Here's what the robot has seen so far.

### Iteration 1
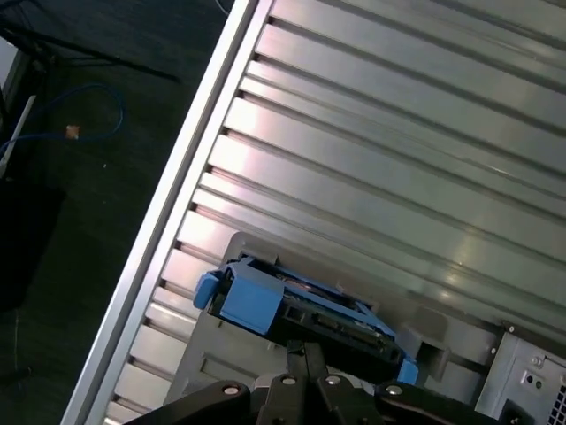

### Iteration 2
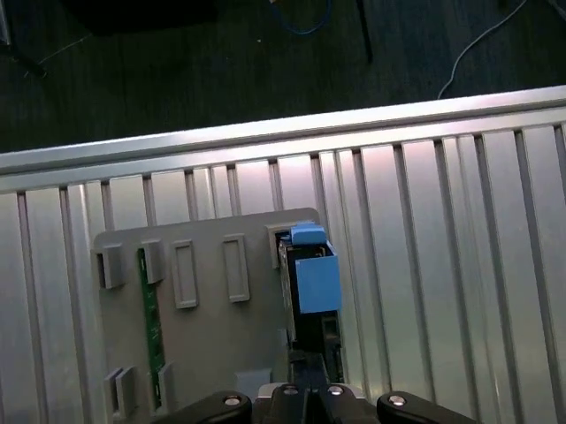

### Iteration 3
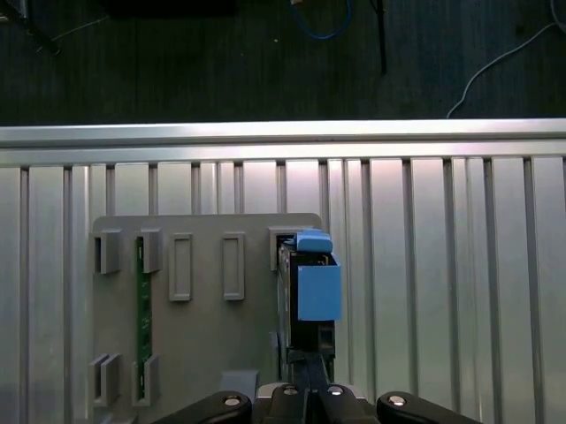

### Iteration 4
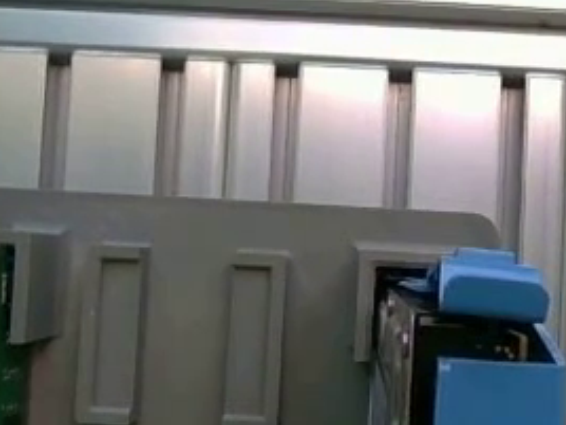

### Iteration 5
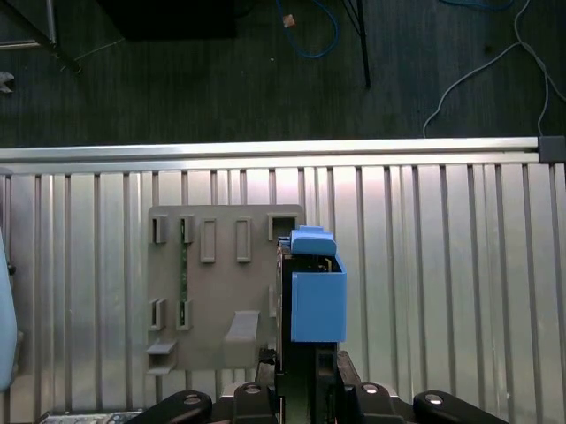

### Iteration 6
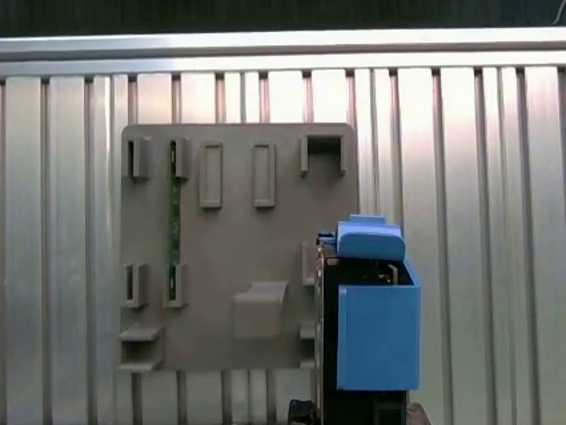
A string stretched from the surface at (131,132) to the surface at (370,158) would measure 21.3 cm.
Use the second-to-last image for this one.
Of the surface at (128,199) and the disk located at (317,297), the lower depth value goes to the disk located at (317,297).
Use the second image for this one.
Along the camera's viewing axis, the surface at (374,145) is 33.2 cm out.
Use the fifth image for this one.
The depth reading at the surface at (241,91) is 131.2 cm.
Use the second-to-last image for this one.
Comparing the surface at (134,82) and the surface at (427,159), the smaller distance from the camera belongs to the surface at (427,159).
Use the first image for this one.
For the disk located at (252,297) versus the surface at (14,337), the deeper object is the surface at (14,337).
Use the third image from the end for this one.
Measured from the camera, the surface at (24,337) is 26.6 cm away.
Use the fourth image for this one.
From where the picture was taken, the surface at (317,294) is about 28.0 cm away.
